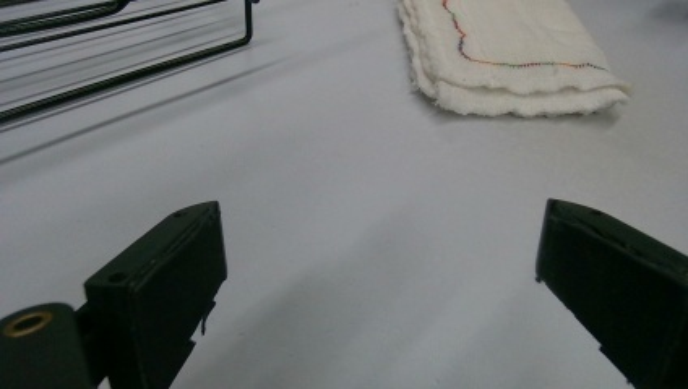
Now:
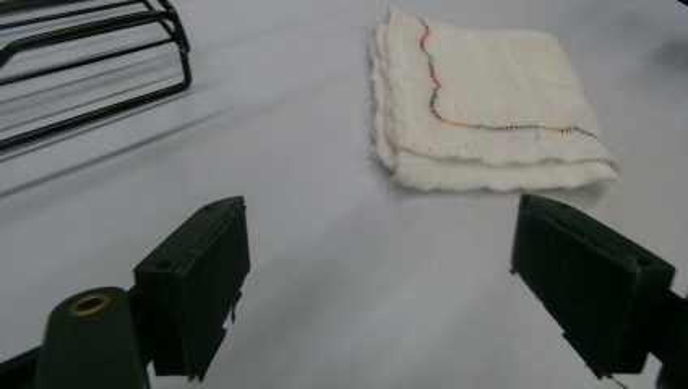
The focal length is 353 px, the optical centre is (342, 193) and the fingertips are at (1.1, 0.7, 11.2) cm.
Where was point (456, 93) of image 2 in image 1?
[480, 40]
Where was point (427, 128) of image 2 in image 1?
[459, 66]
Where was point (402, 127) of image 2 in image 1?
[438, 63]
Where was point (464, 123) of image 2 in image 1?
[490, 62]
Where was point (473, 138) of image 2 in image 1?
[499, 72]
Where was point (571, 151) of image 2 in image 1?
[586, 81]
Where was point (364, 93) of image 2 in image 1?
[398, 45]
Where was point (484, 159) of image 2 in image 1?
[511, 88]
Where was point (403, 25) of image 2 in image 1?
out of view
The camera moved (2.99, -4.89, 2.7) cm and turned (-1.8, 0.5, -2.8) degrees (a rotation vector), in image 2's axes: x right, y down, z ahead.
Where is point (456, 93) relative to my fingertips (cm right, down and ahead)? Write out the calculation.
Same point in image 1: (480, 40)
Lens distortion: small
With the camera's turn undone = (480, 40) rotated by (1.8, -0.5, 2.8) degrees = (486, 34)
Shift in y = 34 − 93 = -59 px
Pixels from centre = 34 − 193 = -159 px
Depth = (focal length × move down − pixels from centre × move ahead) / shift = (353 × (-4.89) − (-159) × 2.7) / (-59) = (-1726.17 − (-429.3)) / (-59) = -1296.87 / (-59) = 22.0 cm
Right of the camera = (x − centre x) × depth / focal length = (456 − 342) × 22.0 / 353 = 7.1 cm
Down from the camera = (y − centre y) × depth / focal length = (93 − 193) × 22.0 / 353 = -6.2 cm
Offset = (right, down, depth) − fingertips = (7.1, -6.2, 22.0) − (1.1, 0.7, 11.2) = (6.0, -6.9, 10.8) cm
Between the fingers? no
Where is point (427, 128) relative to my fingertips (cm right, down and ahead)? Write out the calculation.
Same point in image 1: (459, 66)
Lens distortion: small
With the camera's turn undone = (459, 66) rotated by (1.8, -0.5, 2.8) degrees = (463, 60)
Shift in y = 60 − 128 = -68 px
Pixels from centre = 60 − 193 = -133 px
Depth = (focal length × move down − pixels from centre × move ahead) / shift = (353 × (-4.89) − (-133) × 2.7) / (-68) = (-1726.17 − (-359.1)) / (-68) = -1367.07 / (-68) = 20.1 cm
Right of the camera = (x − centre x) × depth / focal length = (427 − 342) × 20.1 / 353 = 4.8 cm
Down from the camera = (y − centre y) × depth / focal length = (128 − 193) × 20.1 / 353 = -3.7 cm
Offset = (right, down, depth) − fingertips = (4.8, -3.7, 20.1) − (1.1, 0.7, 11.2) = (3.7, -4.4, 8.9) cm
Between the fingers? no
